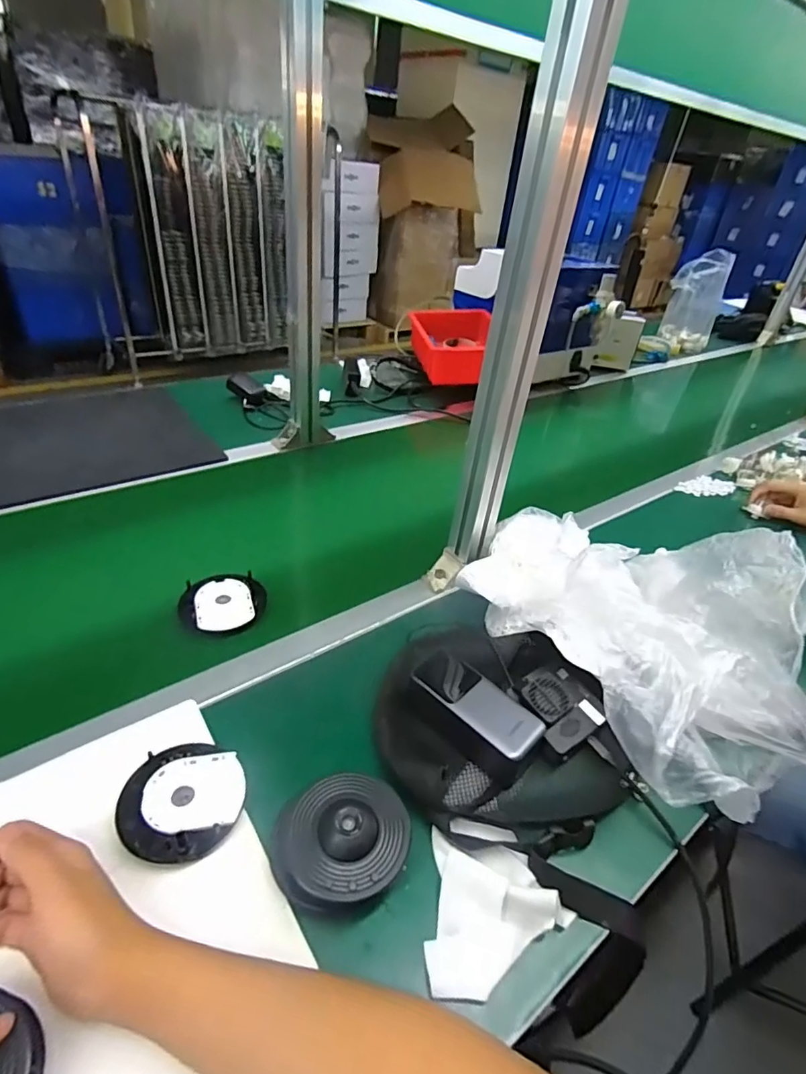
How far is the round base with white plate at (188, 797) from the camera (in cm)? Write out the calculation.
Opposite edges: (116, 803), (245, 802)
Real size ≈ 10.5 cm
Size in the image = √((245 − 116)² + (803 − 802)²) = 129 px
Focal length ≈ 530 px
Distance = focal length × real size ÷ size in the image = 530 × 10.5 ÷ 129 = 43.1 cm
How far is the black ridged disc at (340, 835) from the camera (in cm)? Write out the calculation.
Opposite edges: (340, 773), (340, 915)
Real size ≈ 11.0 cm
Size in the image = 915 − 773 = 142 px
Distance = focal length × real size ÷ size in the image = 530 × 11.0 ÷ 142 = 41.1 cm
